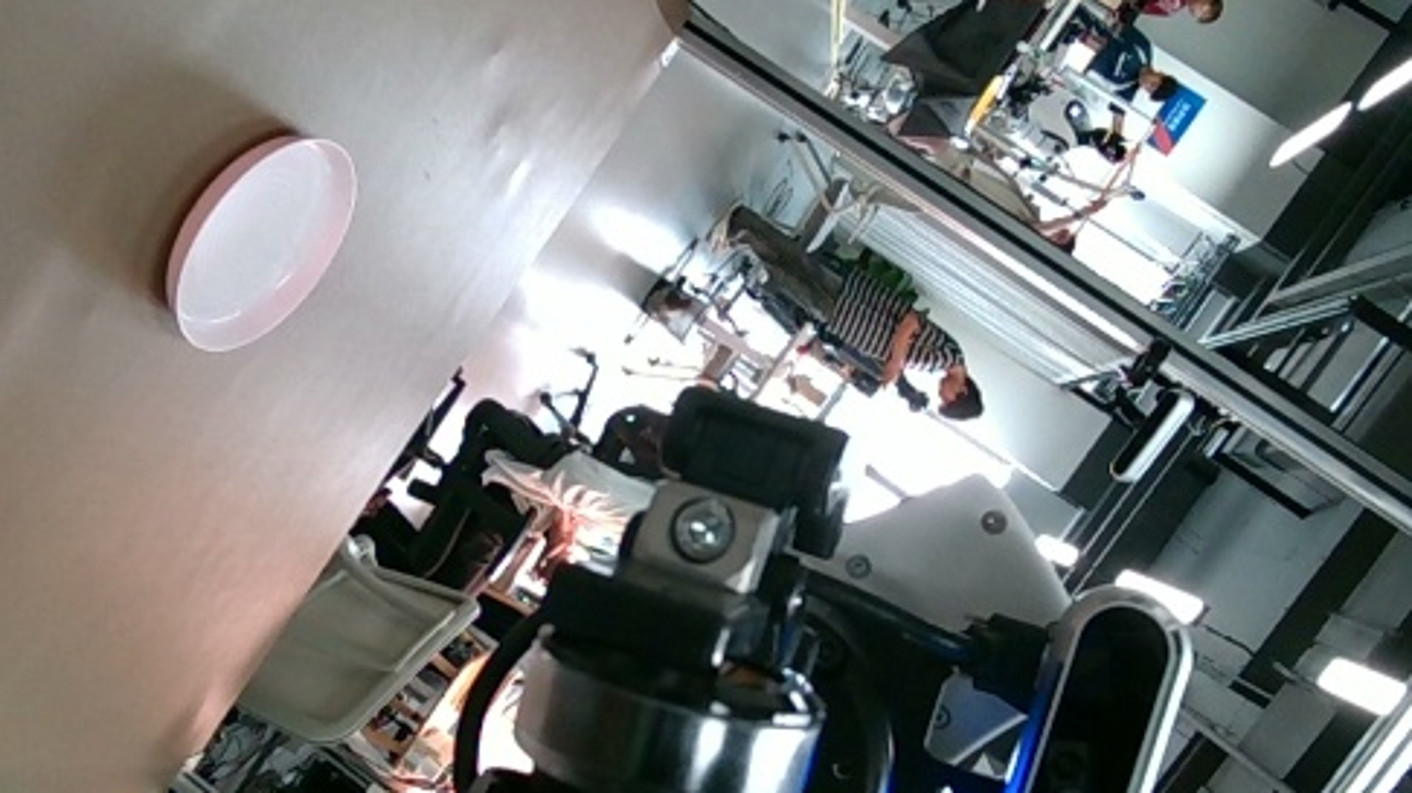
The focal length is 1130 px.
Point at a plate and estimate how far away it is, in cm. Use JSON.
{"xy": [268, 228], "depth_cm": 85.2}
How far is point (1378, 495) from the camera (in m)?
1.210
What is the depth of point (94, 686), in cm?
110.8
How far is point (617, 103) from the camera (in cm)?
138.1
